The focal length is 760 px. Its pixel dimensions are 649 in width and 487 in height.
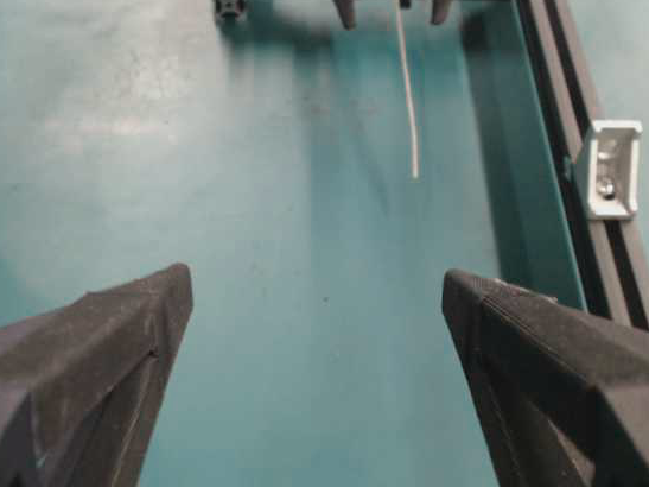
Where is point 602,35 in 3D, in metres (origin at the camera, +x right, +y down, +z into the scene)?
(0.156, -0.117, 0.431)

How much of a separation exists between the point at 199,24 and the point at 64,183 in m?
0.13

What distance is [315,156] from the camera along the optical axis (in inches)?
14.46

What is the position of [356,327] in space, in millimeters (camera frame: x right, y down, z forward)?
(13, 34, 309)

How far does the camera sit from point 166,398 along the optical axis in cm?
28.7

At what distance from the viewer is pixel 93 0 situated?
440mm

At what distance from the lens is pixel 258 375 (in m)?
0.29

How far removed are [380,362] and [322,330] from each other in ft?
0.09

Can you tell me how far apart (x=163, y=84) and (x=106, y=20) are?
0.222 ft

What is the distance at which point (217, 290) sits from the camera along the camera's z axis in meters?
0.32

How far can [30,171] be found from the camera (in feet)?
1.17

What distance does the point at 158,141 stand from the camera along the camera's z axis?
14.59 inches

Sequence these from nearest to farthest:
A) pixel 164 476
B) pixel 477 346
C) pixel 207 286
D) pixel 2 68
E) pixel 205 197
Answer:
pixel 477 346 → pixel 164 476 → pixel 207 286 → pixel 205 197 → pixel 2 68

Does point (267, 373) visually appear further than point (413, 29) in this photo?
No

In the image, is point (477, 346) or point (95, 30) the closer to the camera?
point (477, 346)

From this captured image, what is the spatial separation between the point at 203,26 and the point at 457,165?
0.554 feet

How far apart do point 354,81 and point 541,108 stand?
3.83 inches

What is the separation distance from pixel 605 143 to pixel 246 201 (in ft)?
0.51

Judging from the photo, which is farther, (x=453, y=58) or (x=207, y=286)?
(x=453, y=58)

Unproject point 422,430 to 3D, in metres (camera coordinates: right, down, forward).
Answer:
(0.037, 0.070, 0.282)

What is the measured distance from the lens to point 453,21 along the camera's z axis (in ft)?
1.42

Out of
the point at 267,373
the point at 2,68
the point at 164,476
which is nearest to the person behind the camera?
the point at 164,476

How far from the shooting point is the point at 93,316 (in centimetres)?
12.8
